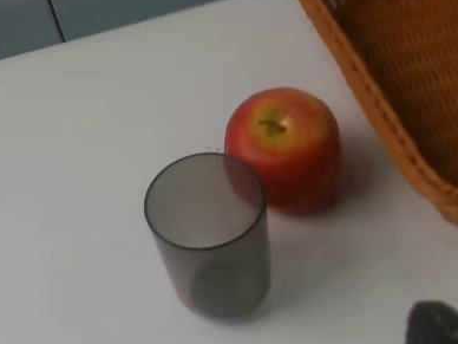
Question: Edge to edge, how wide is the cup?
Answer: 63 mm

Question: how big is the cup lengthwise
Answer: 106 mm

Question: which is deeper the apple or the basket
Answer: the basket

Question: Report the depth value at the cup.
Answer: 446 mm

